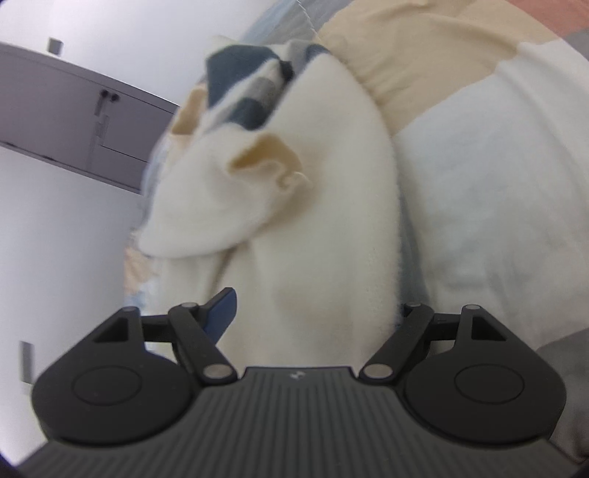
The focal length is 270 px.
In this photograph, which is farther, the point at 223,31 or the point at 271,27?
the point at 223,31

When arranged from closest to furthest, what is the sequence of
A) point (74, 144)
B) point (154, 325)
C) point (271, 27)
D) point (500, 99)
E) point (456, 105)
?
1. point (154, 325)
2. point (500, 99)
3. point (456, 105)
4. point (271, 27)
5. point (74, 144)

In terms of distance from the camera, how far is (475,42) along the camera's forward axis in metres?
0.14

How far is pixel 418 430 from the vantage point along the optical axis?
38 millimetres

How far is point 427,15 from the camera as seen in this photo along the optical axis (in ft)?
0.56

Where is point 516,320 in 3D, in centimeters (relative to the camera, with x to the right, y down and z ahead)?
(10.1, 4.4, 9.2)

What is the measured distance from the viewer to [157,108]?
119.9 cm

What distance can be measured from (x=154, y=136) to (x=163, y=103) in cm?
26.6

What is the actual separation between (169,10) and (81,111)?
0.79 meters

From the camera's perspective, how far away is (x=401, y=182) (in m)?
0.15

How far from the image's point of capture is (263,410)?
0.05 metres

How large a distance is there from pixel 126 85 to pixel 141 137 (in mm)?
386

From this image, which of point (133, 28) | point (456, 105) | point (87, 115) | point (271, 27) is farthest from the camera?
point (87, 115)

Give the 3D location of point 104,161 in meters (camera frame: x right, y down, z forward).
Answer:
(-1.305, -0.438, 1.467)

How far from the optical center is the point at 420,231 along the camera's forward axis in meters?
0.15

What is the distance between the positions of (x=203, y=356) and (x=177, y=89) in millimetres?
1402

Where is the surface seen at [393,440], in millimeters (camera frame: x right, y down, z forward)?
(17, 39, 37)

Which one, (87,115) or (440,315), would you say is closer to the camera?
(440,315)

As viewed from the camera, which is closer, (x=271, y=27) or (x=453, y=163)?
(x=453, y=163)

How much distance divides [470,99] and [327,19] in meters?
0.25

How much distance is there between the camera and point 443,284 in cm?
13.1

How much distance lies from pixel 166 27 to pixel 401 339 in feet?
4.18

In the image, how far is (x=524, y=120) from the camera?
0.348ft
